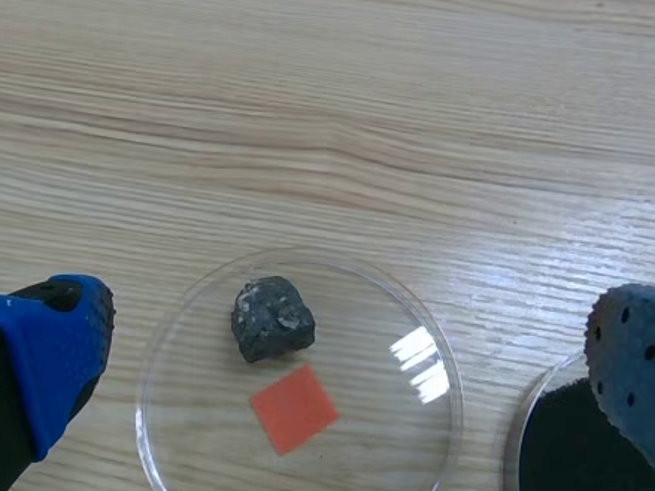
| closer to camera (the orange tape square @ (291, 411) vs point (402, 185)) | The orange tape square @ (291, 411). |
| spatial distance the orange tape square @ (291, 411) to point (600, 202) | 0.121 m. |
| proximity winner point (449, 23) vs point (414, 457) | Point (414, 457). |
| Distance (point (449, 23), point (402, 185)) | 0.070 m. |
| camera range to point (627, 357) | 0.100 m. |
